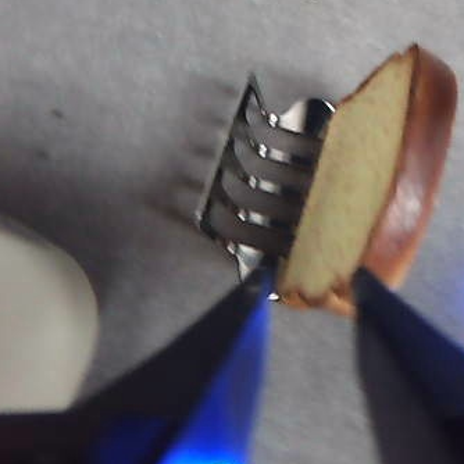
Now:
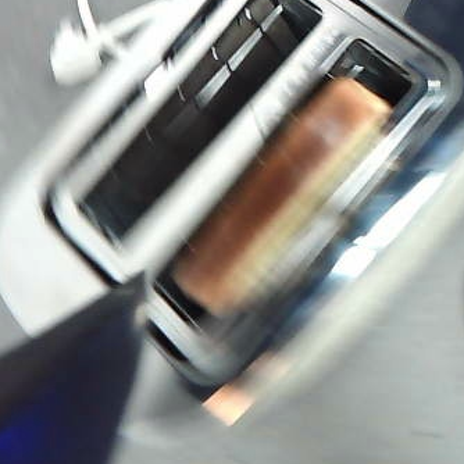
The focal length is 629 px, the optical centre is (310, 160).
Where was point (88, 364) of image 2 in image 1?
on the gripper
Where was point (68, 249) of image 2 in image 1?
out of view
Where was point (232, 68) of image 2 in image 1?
out of view
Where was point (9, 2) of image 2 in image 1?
out of view
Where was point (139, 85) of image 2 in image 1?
out of view
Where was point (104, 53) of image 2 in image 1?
out of view
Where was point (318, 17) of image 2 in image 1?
out of view
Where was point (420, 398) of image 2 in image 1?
out of view
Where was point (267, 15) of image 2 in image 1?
out of view
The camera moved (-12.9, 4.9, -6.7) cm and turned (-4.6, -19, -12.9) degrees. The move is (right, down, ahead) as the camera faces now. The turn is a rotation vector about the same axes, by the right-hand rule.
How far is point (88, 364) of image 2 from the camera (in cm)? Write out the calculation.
Same point in image 1: it moves with the camera, so can't triangulate
Depth by eye ≈ 9.9 cm
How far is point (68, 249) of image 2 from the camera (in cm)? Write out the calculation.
Same point in image 1: out of view, so can't triangulate
Depth by eye ≈ 27.9 cm
